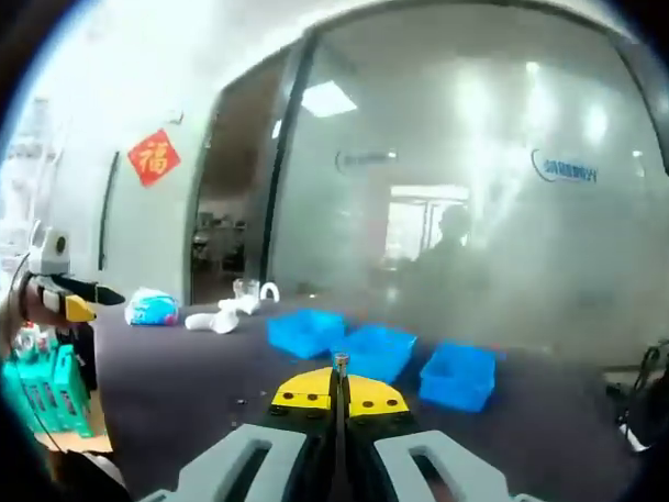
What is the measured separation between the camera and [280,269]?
3.017ft

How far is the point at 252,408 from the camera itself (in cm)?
24.3

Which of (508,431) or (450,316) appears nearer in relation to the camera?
(508,431)

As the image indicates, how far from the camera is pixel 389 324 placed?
26.03 inches

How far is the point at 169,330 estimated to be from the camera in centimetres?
41.1

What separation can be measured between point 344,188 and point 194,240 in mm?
1307

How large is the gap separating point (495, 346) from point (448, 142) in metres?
0.597

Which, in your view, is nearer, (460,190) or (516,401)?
(516,401)

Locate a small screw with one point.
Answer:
(339, 363)

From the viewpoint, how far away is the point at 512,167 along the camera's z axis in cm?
47.1

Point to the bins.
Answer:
[377,350]

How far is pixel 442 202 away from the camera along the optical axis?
1.929 feet

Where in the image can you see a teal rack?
[47, 393]

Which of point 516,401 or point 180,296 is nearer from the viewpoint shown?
point 516,401

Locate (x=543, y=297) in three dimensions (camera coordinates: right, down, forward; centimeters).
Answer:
(54.0, 11.3, 41.5)

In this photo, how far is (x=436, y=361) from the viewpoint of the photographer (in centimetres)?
36.2

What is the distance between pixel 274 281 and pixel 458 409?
32.15 inches

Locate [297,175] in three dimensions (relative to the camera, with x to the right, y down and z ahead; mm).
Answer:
(-151, -304, 894)

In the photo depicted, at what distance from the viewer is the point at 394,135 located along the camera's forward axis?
66.8cm

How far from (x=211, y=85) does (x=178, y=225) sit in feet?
3.893
